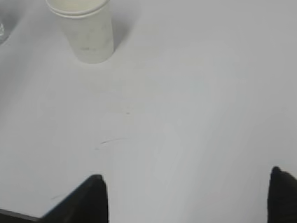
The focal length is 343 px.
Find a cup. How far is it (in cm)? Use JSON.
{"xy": [83, 19], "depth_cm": 39.0}
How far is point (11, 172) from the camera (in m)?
0.37
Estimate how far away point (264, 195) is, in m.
0.36
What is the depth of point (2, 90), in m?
0.44
